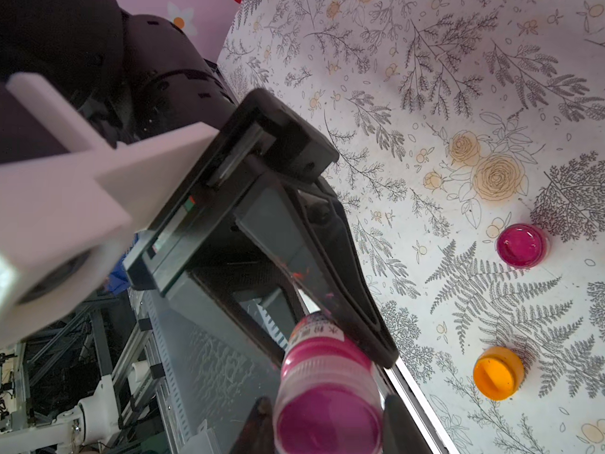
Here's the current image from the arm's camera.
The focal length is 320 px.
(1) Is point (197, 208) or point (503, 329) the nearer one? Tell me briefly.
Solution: Depth-wise, of point (197, 208) and point (503, 329), the nearer is point (197, 208).
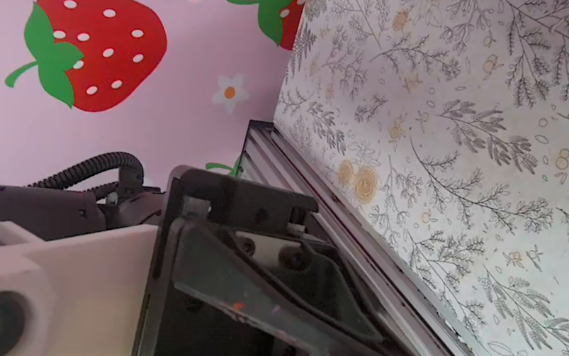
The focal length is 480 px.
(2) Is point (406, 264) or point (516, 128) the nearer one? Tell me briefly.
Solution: Depth-wise, of point (406, 264) and point (516, 128), the nearer is point (516, 128).
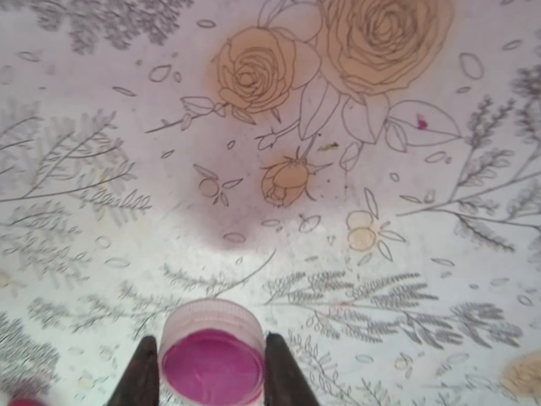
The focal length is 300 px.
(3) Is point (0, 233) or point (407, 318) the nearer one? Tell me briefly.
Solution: Depth-wise, of point (0, 233) and point (407, 318), the nearer is point (0, 233).
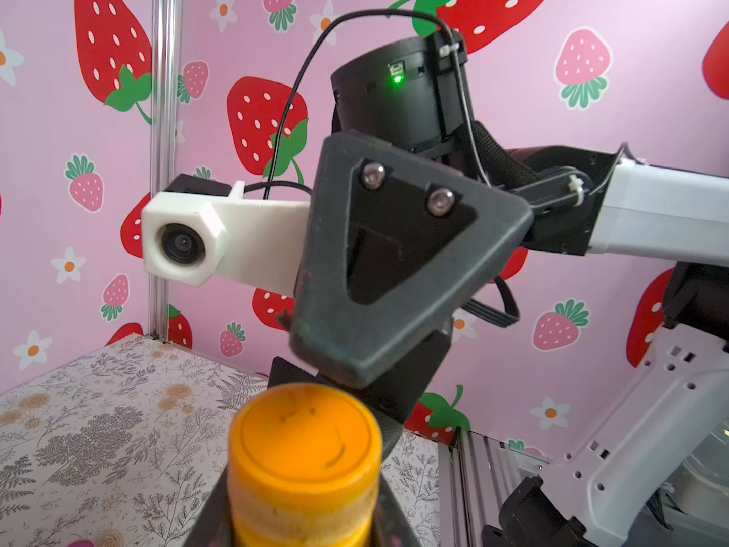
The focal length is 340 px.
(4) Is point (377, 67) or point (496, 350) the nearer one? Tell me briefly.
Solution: Depth-wise, of point (377, 67) and point (496, 350), the nearer is point (377, 67).
